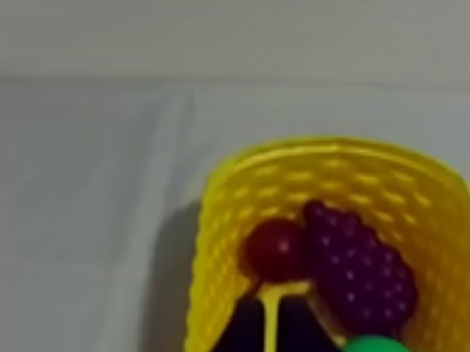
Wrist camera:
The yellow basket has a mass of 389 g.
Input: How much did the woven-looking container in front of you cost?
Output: I can't tell its price from the photo.
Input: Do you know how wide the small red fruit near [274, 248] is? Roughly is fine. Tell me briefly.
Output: Roughly 5 cm.
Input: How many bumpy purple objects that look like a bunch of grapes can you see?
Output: Just one
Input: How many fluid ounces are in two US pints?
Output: 32 fluid ounces
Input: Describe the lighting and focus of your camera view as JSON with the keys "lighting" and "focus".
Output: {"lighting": "dim", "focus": "blurry"}
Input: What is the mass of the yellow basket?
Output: 389 g
